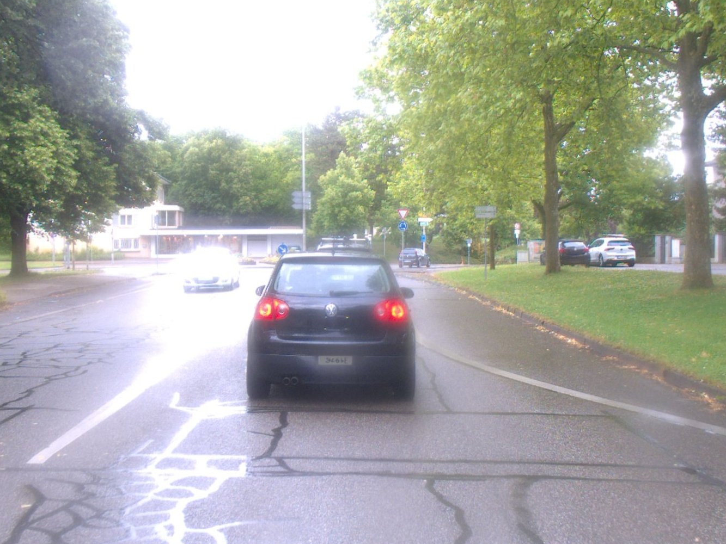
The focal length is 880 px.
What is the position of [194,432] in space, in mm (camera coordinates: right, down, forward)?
(-1397, 1265, 7292)

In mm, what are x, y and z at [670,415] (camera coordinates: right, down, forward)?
(2978, 1326, 8639)

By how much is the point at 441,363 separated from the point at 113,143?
3557 cm

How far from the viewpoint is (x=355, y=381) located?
8.39m

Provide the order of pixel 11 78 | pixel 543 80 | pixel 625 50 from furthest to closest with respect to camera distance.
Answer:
pixel 543 80, pixel 625 50, pixel 11 78

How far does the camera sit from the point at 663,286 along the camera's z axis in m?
24.1

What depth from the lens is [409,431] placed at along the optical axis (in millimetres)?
7763

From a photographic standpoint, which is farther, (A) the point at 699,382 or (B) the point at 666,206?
(B) the point at 666,206

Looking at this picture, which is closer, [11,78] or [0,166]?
[11,78]

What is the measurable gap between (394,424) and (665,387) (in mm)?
4199

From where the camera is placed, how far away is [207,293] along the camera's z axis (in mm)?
29692

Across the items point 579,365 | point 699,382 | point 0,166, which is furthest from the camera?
point 0,166

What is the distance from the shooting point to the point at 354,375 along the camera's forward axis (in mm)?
8384

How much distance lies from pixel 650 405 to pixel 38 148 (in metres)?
29.6

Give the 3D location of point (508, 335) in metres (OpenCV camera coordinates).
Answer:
(2.72, 1.13, 16.50)

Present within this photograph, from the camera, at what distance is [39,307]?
82.6 feet

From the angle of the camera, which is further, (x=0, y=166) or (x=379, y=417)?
(x=0, y=166)

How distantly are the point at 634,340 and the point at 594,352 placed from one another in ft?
2.89

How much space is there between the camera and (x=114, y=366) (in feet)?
37.0

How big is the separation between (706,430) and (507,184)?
32.4 metres

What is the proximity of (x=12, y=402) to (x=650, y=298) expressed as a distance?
1533cm

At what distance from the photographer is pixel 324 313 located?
839cm

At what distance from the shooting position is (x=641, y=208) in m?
59.8
